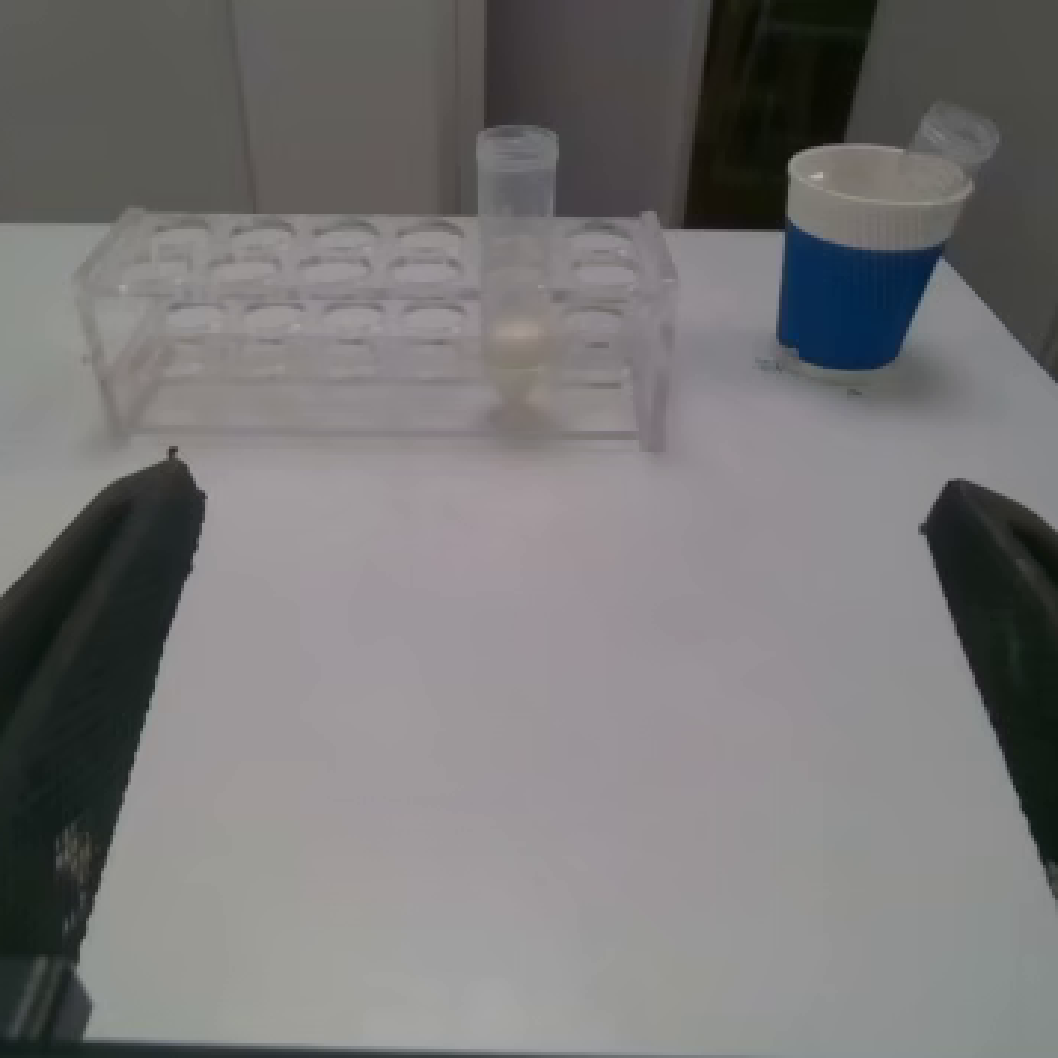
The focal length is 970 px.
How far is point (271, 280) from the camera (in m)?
0.39
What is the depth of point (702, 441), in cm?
41.8
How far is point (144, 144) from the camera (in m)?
1.33
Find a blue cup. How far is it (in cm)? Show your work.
Position in the image: (896, 182)
Opposite edges: (865, 372), (882, 146)
Span in the image = √((882 - 865)² + (372 - 146)²) = 227 px
True span ≈ 10.4 cm
Depth = focal length × true span / span in the image = 970 × 10.4 / 227 = 44.4 cm
